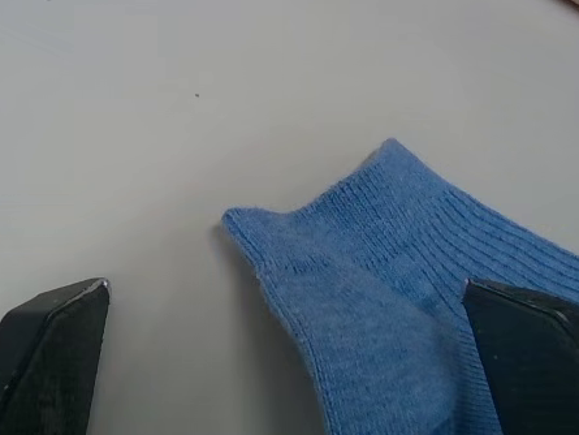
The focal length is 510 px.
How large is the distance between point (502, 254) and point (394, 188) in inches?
1.19

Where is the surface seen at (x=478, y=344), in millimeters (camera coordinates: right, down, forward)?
(31, 21, 85)

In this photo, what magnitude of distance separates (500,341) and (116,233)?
7.5 cm

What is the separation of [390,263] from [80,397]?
0.226 ft

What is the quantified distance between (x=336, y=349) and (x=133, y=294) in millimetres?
42

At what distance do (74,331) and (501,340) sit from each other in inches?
2.69

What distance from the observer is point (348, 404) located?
0.078m

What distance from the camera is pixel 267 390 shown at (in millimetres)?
97

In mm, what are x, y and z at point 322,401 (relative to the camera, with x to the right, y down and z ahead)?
(5, 28, 76)

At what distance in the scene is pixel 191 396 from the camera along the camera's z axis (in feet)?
0.301

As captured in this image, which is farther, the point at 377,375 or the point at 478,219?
the point at 478,219

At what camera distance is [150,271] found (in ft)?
0.338

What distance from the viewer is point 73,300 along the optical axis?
0.257ft

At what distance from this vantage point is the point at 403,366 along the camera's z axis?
0.294ft

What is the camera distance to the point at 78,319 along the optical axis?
0.256ft

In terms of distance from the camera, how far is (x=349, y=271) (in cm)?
10.6

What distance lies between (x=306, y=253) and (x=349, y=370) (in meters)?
0.026

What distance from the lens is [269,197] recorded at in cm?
12.6

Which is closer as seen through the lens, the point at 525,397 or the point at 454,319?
the point at 525,397

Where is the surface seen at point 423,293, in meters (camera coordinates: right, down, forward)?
(0.029, 0.017, 0.114)

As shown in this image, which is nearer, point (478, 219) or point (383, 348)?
point (383, 348)
